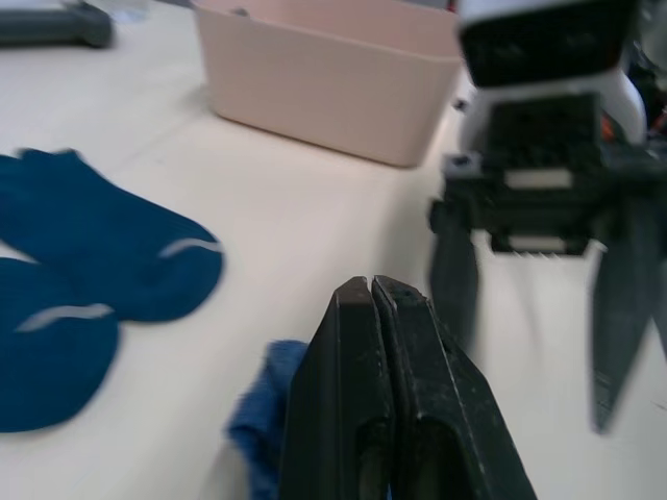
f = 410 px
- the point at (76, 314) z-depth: 193 millimeters
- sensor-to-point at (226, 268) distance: 250 millimeters
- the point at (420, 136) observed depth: 347 millimeters
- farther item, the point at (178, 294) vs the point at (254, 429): The point at (178, 294)
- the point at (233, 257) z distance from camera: 257 millimeters
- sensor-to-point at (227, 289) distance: 238 millimeters
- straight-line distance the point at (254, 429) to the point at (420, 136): 274 millimeters
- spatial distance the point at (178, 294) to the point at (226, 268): 37 millimeters
